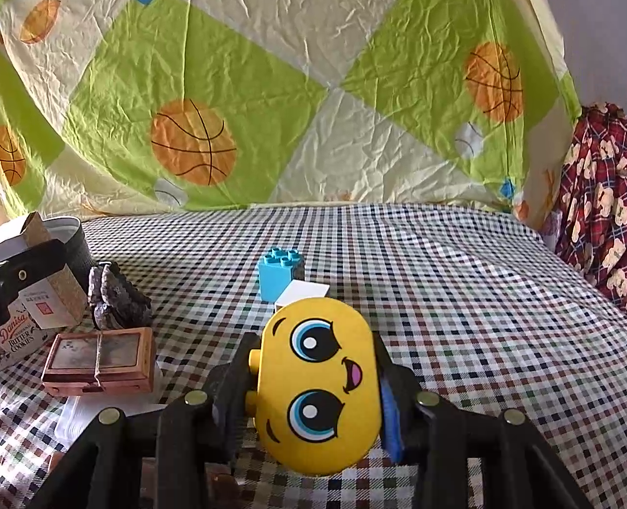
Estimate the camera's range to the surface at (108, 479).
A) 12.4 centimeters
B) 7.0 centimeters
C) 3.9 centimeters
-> C)
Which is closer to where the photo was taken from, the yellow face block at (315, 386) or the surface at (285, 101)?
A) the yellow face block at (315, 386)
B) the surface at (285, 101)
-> A)
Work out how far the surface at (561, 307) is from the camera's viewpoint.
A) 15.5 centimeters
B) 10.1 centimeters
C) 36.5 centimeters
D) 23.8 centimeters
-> D)
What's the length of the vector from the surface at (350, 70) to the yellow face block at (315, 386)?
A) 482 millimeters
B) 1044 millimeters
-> A)
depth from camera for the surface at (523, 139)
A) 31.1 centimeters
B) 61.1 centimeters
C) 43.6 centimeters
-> C)
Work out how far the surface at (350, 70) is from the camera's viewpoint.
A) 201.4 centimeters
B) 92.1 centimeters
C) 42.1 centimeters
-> C)
